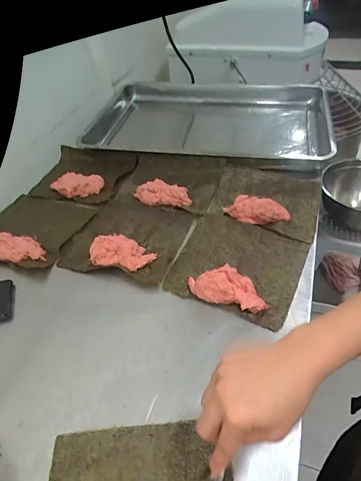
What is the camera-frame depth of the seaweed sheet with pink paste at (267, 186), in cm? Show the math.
Edges: (220, 181), (318, 213)
Real span across the view: about 20.9 cm
Span in the image = sqrt((318 - 220)^2 + (213 - 181)^2) = 103 px
Focal length: about 350 px
Depth = focal length * real span / span in the image = 350 * 20.9 / 103 = 71.0 cm
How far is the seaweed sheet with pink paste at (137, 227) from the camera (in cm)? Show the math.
Edges: (57, 265), (194, 217)
Real span across the view: about 26.8 cm
Span in the image = sqrt((194 - 57)^2 + (265 - 217)^2) = 145 px
Depth = focal length * real span / span in the image = 350 * 26.8 / 145 = 64.7 cm
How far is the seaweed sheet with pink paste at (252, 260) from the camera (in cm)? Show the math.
Edges: (182, 248), (296, 290)
Real span across the view: about 20.1 cm
Span in the image = sqrt((296 - 182)^2 + (290 - 248)^2) = 121 px
Depth = focal length * real span / span in the image = 350 * 20.1 / 121 = 58.1 cm
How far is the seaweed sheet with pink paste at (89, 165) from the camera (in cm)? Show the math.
Edges: (29, 194), (137, 156)
Real span across the view: about 26.2 cm
Span in the image = sqrt((137 - 29)^2 + (194 - 156)^2) = 114 px
Depth = focal length * real span / span in the image = 350 * 26.2 / 114 = 80.4 cm
